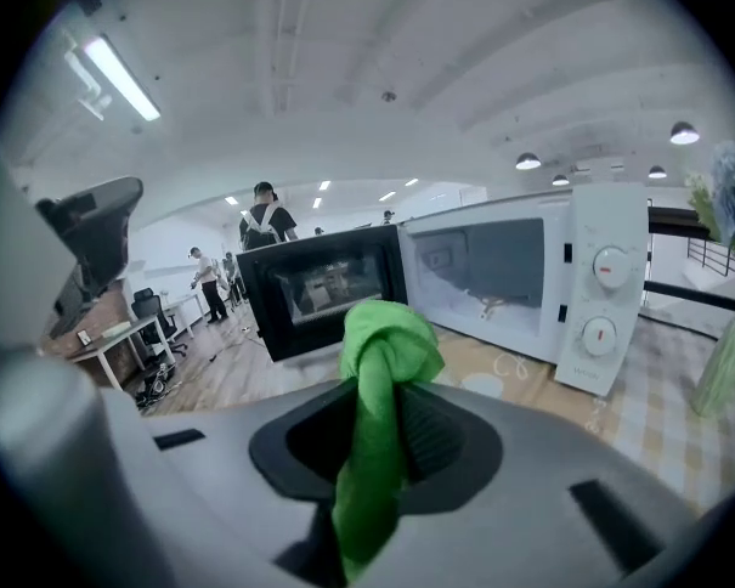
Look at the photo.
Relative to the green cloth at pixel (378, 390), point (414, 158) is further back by 3.02 m.
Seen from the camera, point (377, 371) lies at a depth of 0.10 m.
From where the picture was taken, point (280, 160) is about 2.39 m away.
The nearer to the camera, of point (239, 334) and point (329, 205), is point (239, 334).
